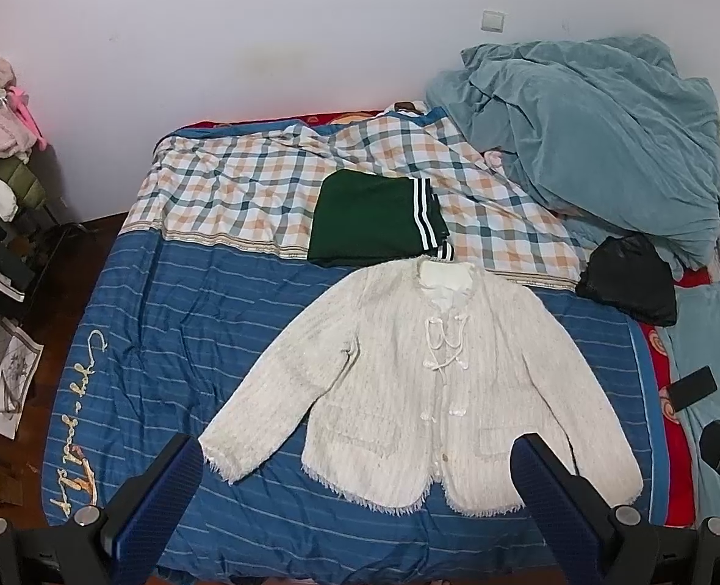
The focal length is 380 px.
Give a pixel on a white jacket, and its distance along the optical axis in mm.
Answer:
[431,394], 773 mm

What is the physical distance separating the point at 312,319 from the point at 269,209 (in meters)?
0.45

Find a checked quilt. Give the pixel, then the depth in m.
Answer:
(229,193), 1.185 m

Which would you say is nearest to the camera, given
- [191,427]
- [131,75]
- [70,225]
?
[191,427]

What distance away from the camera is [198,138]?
55.24 inches

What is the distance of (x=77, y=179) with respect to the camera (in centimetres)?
151.8

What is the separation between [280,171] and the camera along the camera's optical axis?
4.095 feet

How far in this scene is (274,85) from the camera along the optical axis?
1331 mm

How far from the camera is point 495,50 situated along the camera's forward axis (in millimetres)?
1143

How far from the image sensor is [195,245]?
105.8cm

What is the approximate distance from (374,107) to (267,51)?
508mm

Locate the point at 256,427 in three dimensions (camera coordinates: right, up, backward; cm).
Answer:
(-21.7, -27.9, -72.9)

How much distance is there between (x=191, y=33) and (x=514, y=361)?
1.53 metres

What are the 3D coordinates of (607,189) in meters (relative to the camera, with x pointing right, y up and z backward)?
(0.711, 0.313, -0.888)

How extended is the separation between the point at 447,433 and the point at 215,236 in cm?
84.9

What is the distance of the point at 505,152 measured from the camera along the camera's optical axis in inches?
43.96

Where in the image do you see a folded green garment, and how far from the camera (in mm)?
(370, 220), 986 mm

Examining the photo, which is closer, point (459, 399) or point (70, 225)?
point (459, 399)

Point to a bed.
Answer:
(155, 339)

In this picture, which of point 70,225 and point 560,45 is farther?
point 70,225

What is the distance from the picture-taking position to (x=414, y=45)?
1.21 m
